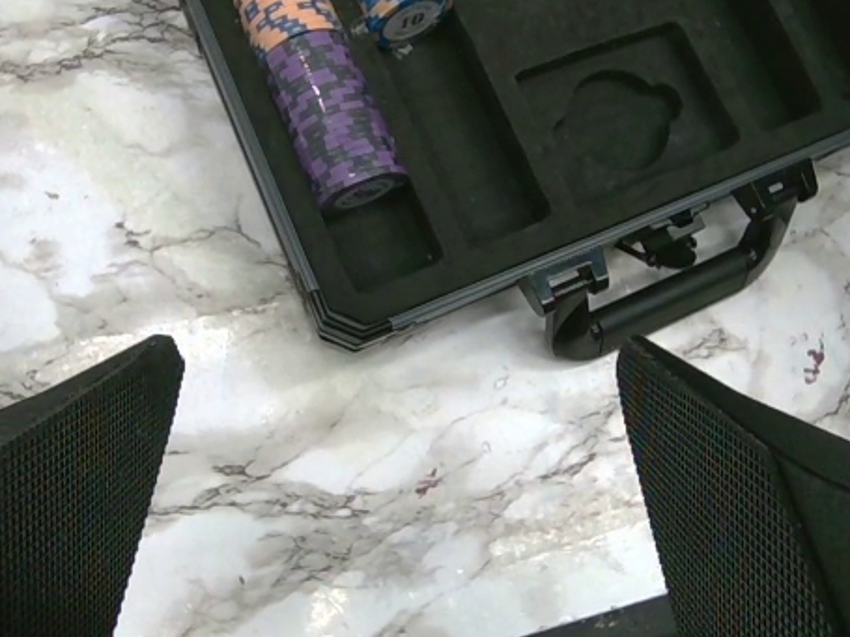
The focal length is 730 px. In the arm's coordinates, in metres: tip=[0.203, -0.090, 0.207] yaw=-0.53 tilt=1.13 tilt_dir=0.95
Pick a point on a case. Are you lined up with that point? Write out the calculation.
Case: at (667, 36)
Going straight down, the gripper lands at: (336, 404)
Error right in the image ≈ 0.153 m
Error up in the image ≈ 0.174 m
Image right, in the arm's axes = (cos(yaw), sin(yaw)) = (cos(-0.53), sin(-0.53)) = (0.863, -0.506)
Image up, in the arm's axes = (-sin(yaw), cos(yaw)) = (0.506, 0.863)
Move = error right × image right + error up × image up = 0.153 × (0.863, -0.506) + 0.174 × (0.506, 0.863) = (0.220, 0.073) m
Target = tip + move = (0.203, -0.090) + (0.220, 0.073) = (0.423, -0.017) m
Distance to move = √(0.220² + 0.073²) = 0.232 m
Lined up (within 0.02 m)? 0.232 ≥ 0.02, so no
